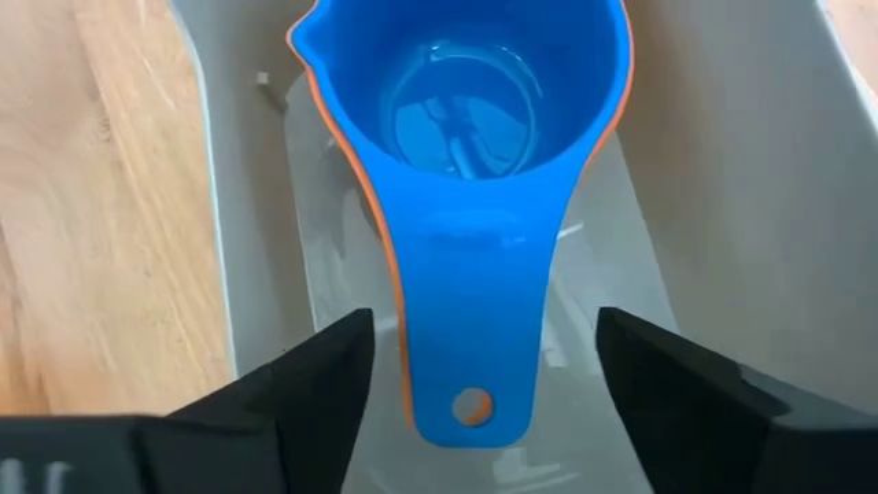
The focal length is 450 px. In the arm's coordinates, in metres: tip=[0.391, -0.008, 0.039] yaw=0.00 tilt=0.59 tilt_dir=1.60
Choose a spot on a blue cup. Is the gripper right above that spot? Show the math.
Blue cup: pixel (473, 206)
Spot straight below the gripper: (484, 325)
Gap right in the picture ≈ -0.004 m
Gap up in the picture ≈ 0.020 m
Picture right, in the arm's axes = (cos(yaw), sin(yaw)) = (cos(0.00), sin(0.00)) = (1.000, 0.000)
Picture up, in the arm's axes = (-sin(yaw), cos(yaw)) = (0.000, 1.000)
Move = gap right × picture right + gap up × picture up = -0.004 × (1.000, 0.000) + 0.020 × (0.000, 1.000) = (-0.004, 0.020) m
Goal = tip + move = (0.391, -0.008) + (-0.004, 0.020) = (0.387, 0.012) m
Distance to move = √((-0.004)² + 0.020²) = 0.02040 m
Lined up (within 0.02 m)? 0.02040 ≥ 0.02, so no
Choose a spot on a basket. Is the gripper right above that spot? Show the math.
Basket: pixel (248, 206)
Spot straight below the gripper: (484, 325)
Gap right in the picture ≈ -0.061 m
Gap up in the picture ≈ 0.031 m
Picture right, in the arm's axes = (cos(yaw), sin(yaw)) = (cos(0.00), sin(0.00)) = (1.000, 0.000)
Picture up, in the arm's axes = (-sin(yaw), cos(yaw)) = (0.000, 1.000)
Move = gap right × picture right + gap up × picture up = -0.061 × (1.000, 0.000) + 0.031 × (0.000, 1.000) = (-0.061, 0.031) m
Goal = tip + move = (0.391, -0.008) + (-0.061, 0.031) = (0.330, 0.023) m
Distance to move = √((-0.061)² + 0.031²) = 0.068 m
Lined up (within 0.02 m)? 0.068 ≥ 0.02, so no
